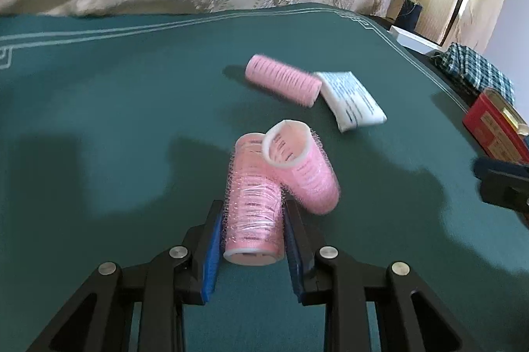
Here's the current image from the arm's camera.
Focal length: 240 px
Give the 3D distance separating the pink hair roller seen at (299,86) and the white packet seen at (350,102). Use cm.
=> Approximately 5.3 cm.
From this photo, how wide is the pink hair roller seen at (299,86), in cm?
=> Approximately 2.9 cm.
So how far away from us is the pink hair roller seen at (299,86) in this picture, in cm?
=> Approximately 21.0 cm.
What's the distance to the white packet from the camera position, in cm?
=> Approximately 21.3 cm.
